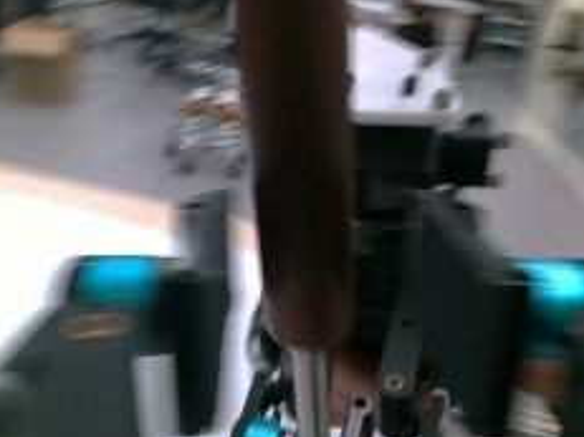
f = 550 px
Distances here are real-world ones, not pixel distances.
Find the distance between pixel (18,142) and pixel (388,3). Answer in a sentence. I'd say 7.6 ft.
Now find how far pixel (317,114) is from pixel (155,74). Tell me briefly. Straight line: 12.4 ft.
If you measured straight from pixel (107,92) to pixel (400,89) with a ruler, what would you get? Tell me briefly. Estimated: 10.5 ft.
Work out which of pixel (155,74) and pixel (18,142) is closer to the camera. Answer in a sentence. The closer one is pixel (18,142).
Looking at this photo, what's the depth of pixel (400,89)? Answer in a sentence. Its depth is about 0.6 ft.
